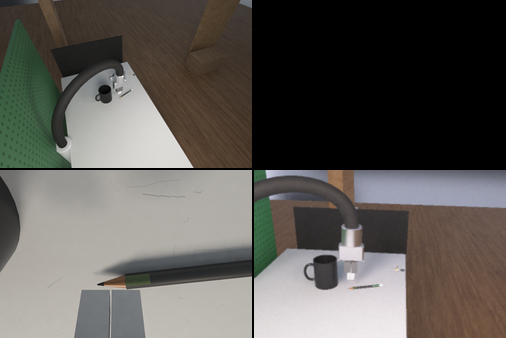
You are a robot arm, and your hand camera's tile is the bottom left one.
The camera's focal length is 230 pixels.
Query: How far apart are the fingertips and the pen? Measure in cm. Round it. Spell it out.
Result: Five centimetres
